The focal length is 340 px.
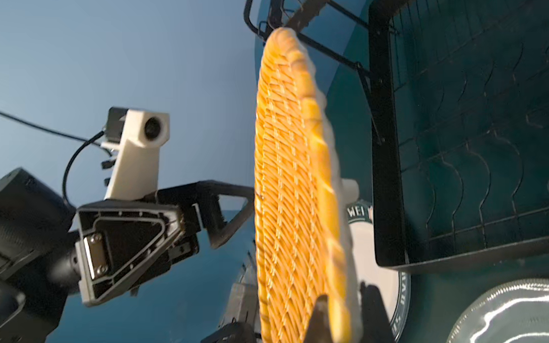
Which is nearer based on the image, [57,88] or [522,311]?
[522,311]

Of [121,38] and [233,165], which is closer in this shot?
[121,38]

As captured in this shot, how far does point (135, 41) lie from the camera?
0.642m

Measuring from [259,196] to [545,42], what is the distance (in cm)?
34.6

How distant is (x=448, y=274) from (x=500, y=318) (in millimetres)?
78

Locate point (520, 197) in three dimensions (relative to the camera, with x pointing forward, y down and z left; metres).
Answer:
(0.312, 0.026, -0.248)

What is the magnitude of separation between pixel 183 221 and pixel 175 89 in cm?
41.4

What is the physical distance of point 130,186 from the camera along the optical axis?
344 mm

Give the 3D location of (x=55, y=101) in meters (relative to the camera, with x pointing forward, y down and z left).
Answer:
(0.646, -0.119, 0.365)

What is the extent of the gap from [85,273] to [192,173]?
45.6cm

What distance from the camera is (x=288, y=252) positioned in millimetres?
176

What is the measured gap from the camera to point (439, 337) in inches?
14.68

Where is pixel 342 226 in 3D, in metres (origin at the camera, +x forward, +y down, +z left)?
(0.086, 0.012, -0.017)

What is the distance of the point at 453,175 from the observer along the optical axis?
387 millimetres

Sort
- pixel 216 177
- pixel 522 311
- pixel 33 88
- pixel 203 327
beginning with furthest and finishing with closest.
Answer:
1. pixel 203 327
2. pixel 216 177
3. pixel 33 88
4. pixel 522 311

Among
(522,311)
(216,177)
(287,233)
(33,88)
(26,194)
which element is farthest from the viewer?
(216,177)

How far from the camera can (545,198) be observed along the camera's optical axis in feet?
0.955

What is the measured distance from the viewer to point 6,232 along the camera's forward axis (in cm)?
33.6

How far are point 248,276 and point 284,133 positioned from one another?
701 mm

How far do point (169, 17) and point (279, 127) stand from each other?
1.859 ft

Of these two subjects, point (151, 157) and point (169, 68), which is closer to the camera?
point (151, 157)

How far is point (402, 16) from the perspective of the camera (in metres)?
0.532

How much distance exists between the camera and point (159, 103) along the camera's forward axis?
0.692 meters
